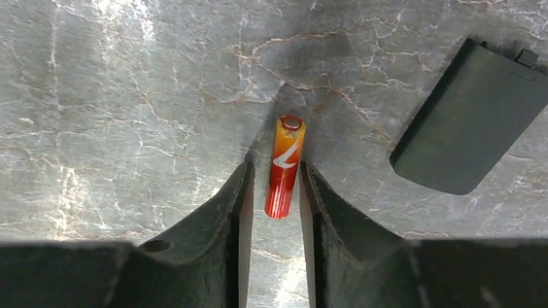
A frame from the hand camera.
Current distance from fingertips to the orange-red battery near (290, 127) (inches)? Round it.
1 inch

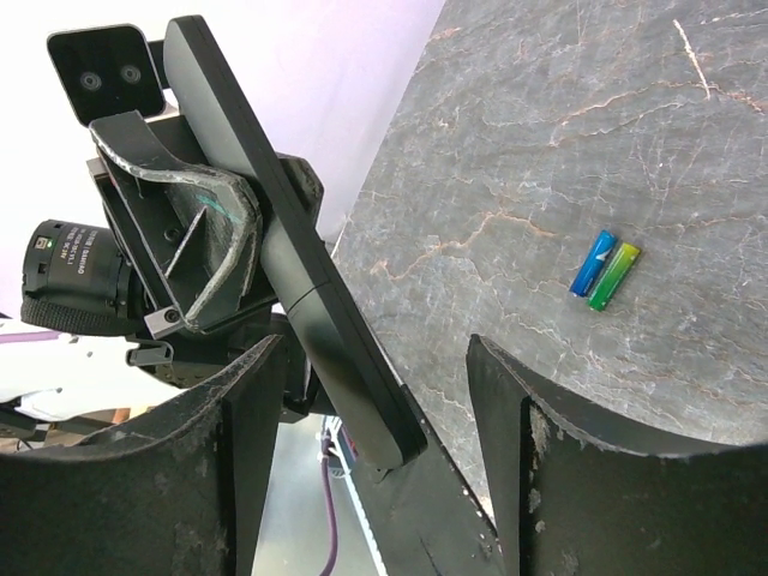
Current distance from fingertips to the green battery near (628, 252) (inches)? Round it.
8 inches

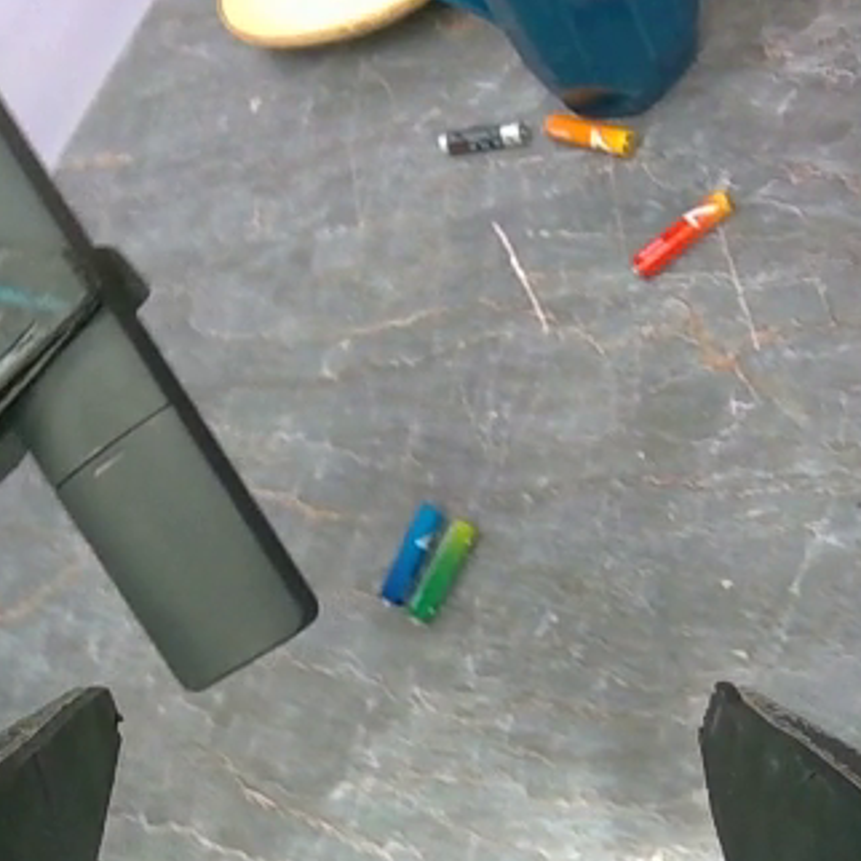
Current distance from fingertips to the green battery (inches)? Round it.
10 inches

